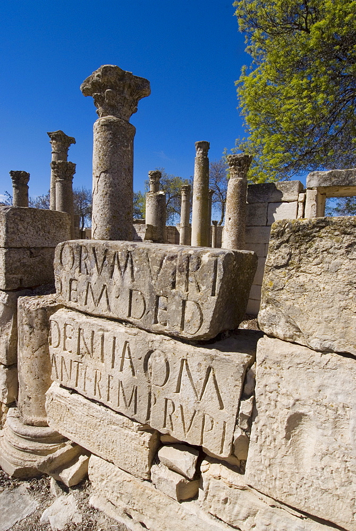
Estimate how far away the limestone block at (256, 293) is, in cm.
669.5
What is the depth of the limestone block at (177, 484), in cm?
191.4
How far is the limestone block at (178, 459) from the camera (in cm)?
194.2
